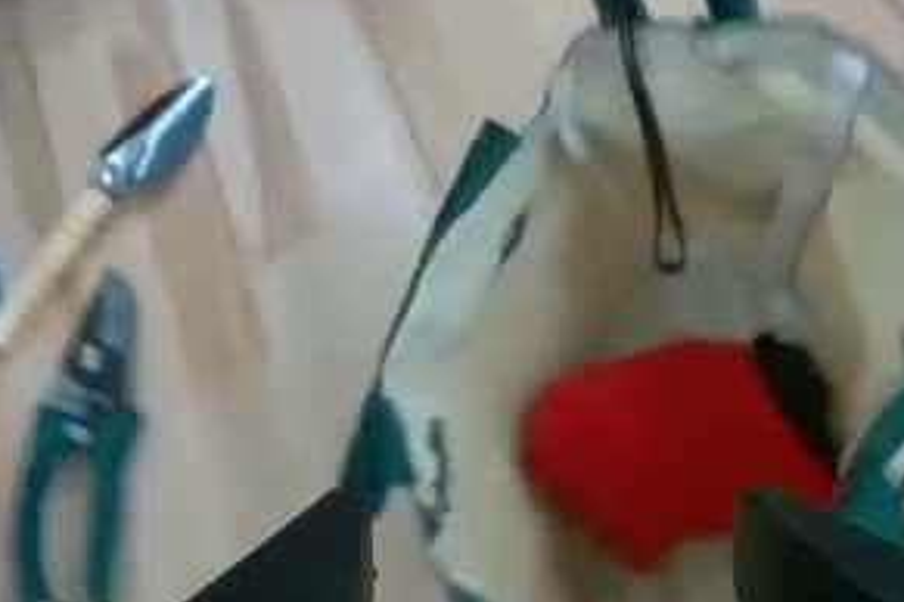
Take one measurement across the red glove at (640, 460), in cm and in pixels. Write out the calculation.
True size ≈ 8.1 cm
Edge pixels: (548, 496), (774, 409)
Size in the image = √((774 - 548)² + (496 - 409)²) = 242 px
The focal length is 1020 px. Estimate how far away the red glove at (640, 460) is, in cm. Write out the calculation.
Depth = focal length × true size / size in the image = 1020 × 8.1 / 242 = 34.1 cm
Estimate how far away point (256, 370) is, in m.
0.461
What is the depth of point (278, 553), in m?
0.087
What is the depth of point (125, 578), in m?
0.447
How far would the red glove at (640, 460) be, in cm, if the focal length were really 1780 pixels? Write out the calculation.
Depth = focal length × true size / size in the image = 1780 × 8.1 / 242 = 59.6 cm
